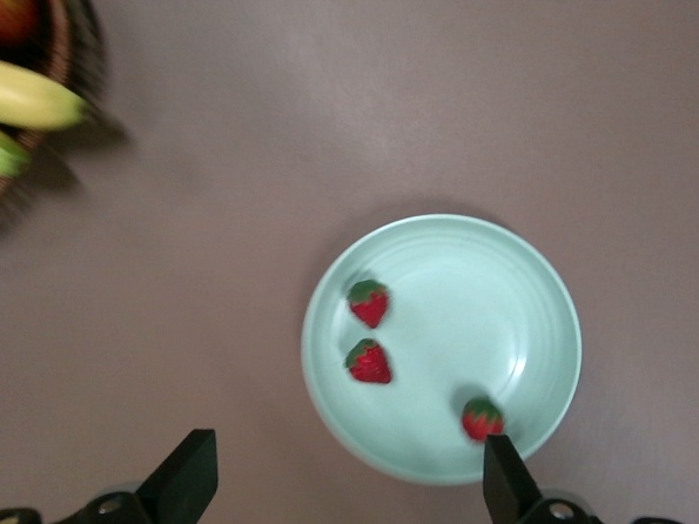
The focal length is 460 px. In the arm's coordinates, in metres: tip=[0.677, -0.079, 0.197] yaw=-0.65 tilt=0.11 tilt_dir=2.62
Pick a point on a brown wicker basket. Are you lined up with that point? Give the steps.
Brown wicker basket: at (48, 55)
Where the gripper would land: (392, 341)
Error right in the picture ≈ -0.257 m
Error up in the picture ≈ 0.224 m
Picture right, in the arm's axes = (cos(yaw), sin(yaw)) = (cos(-0.65), sin(-0.65)) = (0.796, -0.605)
Picture up, in the arm's axes = (-sin(yaw), cos(yaw)) = (0.605, 0.796)
Move = error right * picture right + error up * picture up = -0.257 * (0.796, -0.605) + 0.224 * (0.605, 0.796) = (-0.069, 0.334) m
New position = tip + move = (0.677, -0.079) + (-0.069, 0.334) = (0.608, 0.255) m
Distance to move = sqrt((-0.069)^2 + 0.334^2) = 0.341 m
Lined up (within 0.02 m)? 0.341 >= 0.02, so no
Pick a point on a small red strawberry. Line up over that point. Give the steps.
Small red strawberry: at (367, 363)
Where the gripper would land: (392, 341)
Error right in the picture ≈ -0.018 m
Error up in the picture ≈ -0.013 m
Picture right, in the arm's axes = (cos(yaw), sin(yaw)) = (cos(-0.65), sin(-0.65)) = (0.796, -0.605)
Picture up, in the arm's axes = (-sin(yaw), cos(yaw)) = (0.605, 0.796)
Move = error right * picture right + error up * picture up = -0.018 * (0.796, -0.605) + (-0.013) * (0.605, 0.796) = (-0.022, 0.001) m
New position = tip + move = (0.677, -0.079) + (-0.022, 0.001) = (0.655, -0.078) m
Distance to move = sqrt((-0.022)^2 + 0.001^2) = 0.022 m
Already lined up (within 0.02 m)? 0.022 >= 0.02, so no
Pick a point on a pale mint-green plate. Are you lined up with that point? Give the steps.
Pale mint-green plate: at (478, 322)
Where the gripper would land: (392, 341)
Error right in the picture ≈ 0.066 m
Error up in the picture ≈ 0.015 m
Picture right, in the arm's axes = (cos(yaw), sin(yaw)) = (cos(-0.65), sin(-0.65)) = (0.796, -0.605)
Picture up, in the arm's axes = (-sin(yaw), cos(yaw)) = (0.605, 0.796)
Move = error right * picture right + error up * picture up = 0.066 * (0.796, -0.605) + 0.015 * (0.605, 0.796) = (0.062, -0.028) m
New position = tip + move = (0.677, -0.079) + (0.062, -0.028) = (0.739, -0.107) m
Distance to move = sqrt(0.062^2 + (-0.028)^2) = 0.068 m
Lined up (within 0.02 m)? 0.068 >= 0.02, so no
